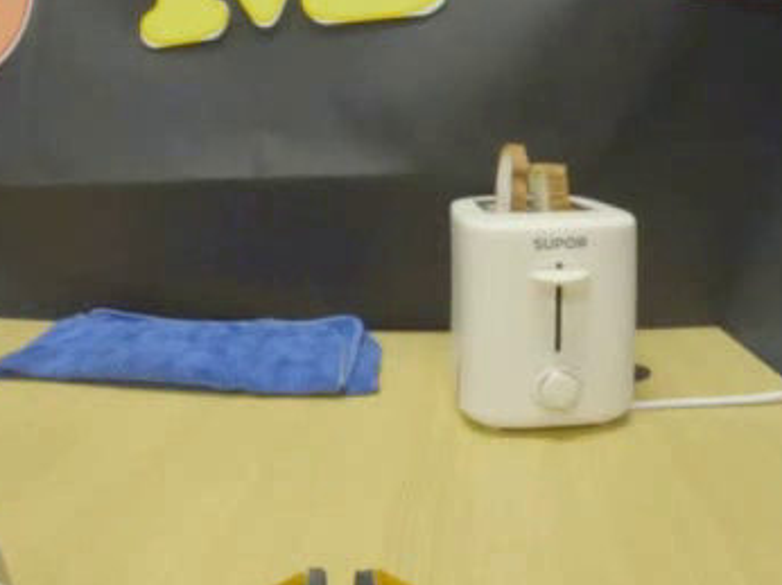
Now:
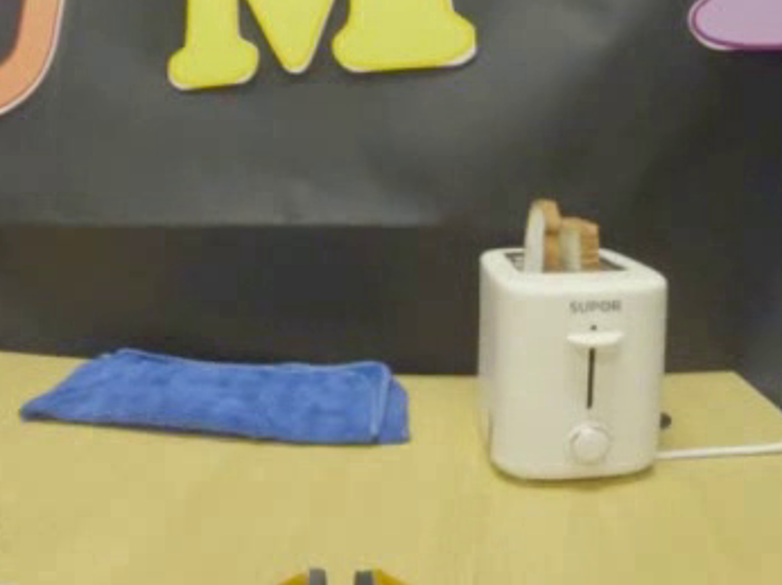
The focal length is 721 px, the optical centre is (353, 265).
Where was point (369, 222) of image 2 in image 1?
[339, 175]
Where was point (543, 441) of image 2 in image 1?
[511, 386]
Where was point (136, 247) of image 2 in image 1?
[109, 207]
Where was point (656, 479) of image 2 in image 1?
[632, 430]
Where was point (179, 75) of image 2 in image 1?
[151, 34]
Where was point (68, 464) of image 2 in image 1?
[34, 420]
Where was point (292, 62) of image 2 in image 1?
[262, 16]
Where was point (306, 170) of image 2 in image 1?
[276, 125]
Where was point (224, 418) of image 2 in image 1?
[191, 372]
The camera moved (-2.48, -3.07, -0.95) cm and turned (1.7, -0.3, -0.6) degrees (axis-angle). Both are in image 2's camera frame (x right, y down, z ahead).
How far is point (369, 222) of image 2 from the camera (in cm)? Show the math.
In image 1: (339, 175)
Lens distortion: too large to triangulate
Depth by eye ≈ 72.8 cm
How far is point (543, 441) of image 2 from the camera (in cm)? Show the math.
In image 1: (511, 386)
Lens distortion: too large to triangulate
Depth by eye ≈ 47.9 cm
